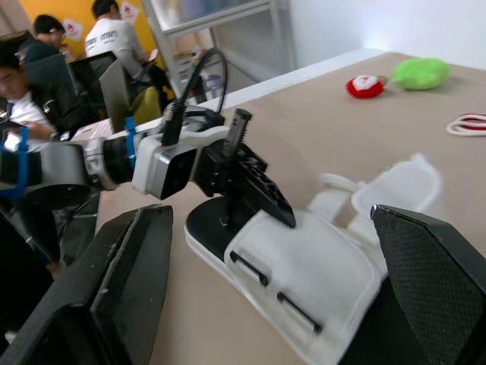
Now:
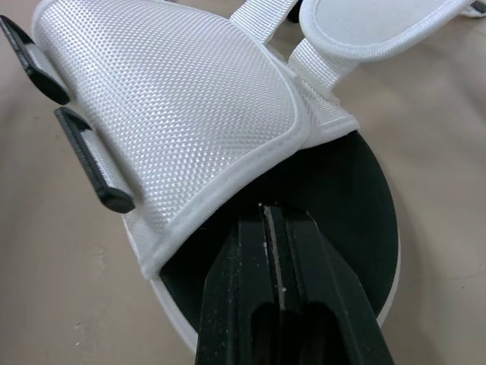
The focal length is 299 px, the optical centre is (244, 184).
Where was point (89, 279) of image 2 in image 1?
out of view
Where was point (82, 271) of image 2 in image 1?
out of view
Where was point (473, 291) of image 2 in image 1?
out of view
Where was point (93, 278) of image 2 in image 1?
out of view
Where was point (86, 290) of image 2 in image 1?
out of view
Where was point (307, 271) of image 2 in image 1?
on the gripper
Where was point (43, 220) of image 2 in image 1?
[169, 348]
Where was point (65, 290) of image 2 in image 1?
out of view
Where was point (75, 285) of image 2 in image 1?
out of view
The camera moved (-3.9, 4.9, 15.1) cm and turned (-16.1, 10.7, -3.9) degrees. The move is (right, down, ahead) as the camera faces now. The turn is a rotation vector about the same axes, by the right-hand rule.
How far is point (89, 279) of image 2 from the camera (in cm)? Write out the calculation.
Match in image 1: out of view, so can't triangulate
Estimated depth ≈ 11.5 cm
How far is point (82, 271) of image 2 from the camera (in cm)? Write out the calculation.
Match in image 1: out of view, so can't triangulate
Estimated depth ≈ 11.8 cm
